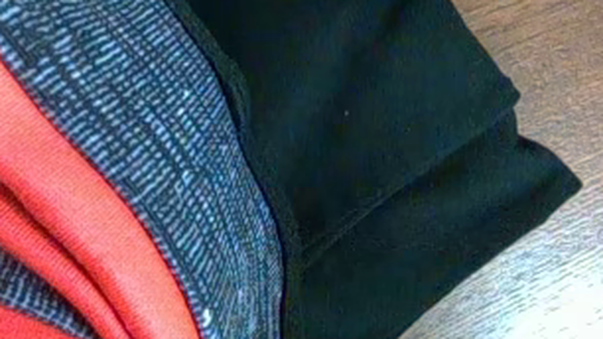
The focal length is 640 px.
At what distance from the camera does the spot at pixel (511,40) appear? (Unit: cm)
26.5
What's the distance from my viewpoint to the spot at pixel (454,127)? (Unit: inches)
8.5
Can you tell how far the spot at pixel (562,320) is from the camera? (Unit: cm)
26.1
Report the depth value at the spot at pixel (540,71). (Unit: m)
0.268
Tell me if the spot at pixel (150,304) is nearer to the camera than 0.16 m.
yes
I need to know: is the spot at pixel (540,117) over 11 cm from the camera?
yes
